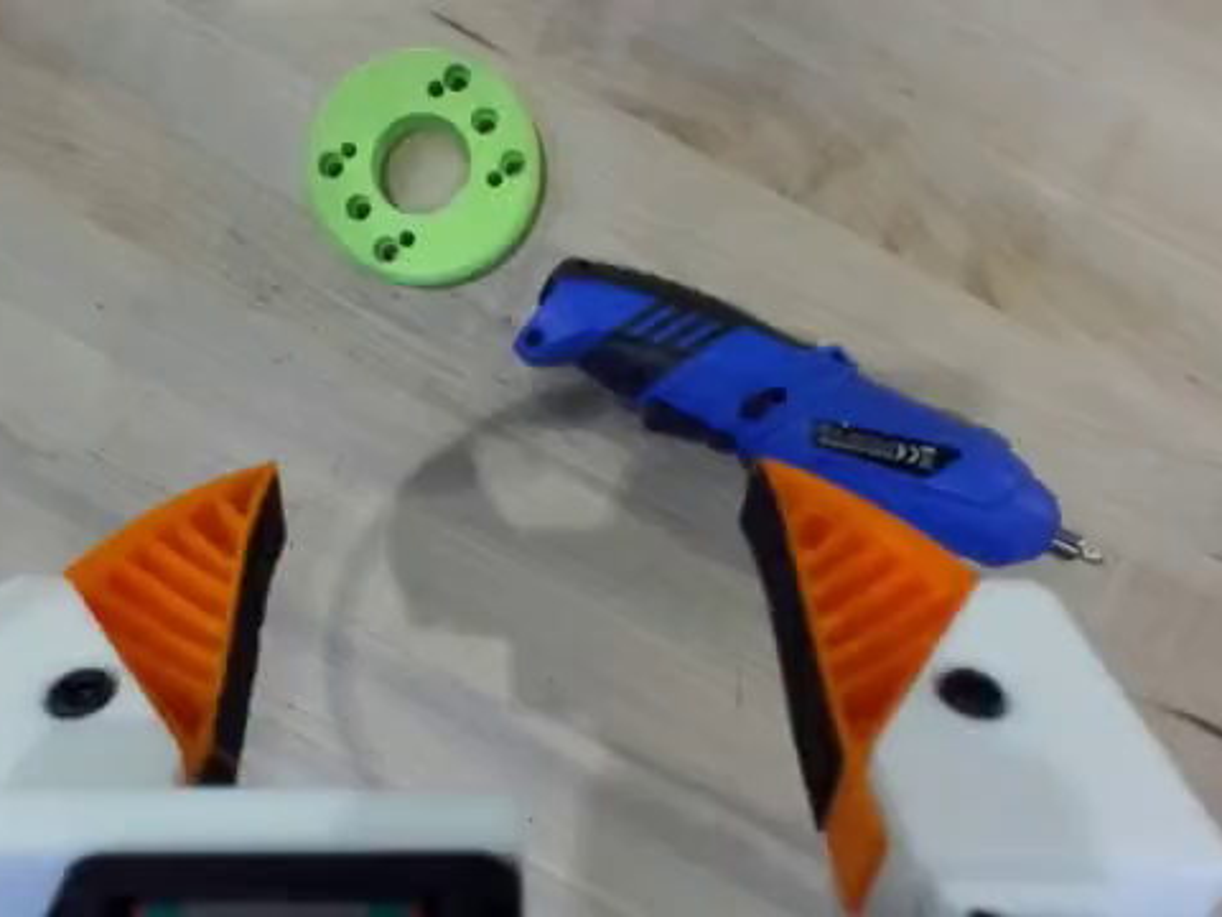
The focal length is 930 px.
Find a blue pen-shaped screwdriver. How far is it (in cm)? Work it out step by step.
Pixel: (785, 441)
Edges: (538, 304), (1059, 516)
Apparent size = sqrt((1059 - 538)**2 + (516 - 304)**2) = 562 px
Physical size ~ 19.7 cm
Depth = focal length * physical size / apparent size = 930 * 19.7 / 562 = 32.6 cm
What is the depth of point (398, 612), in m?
0.379
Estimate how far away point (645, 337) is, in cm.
33.1
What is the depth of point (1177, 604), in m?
0.362
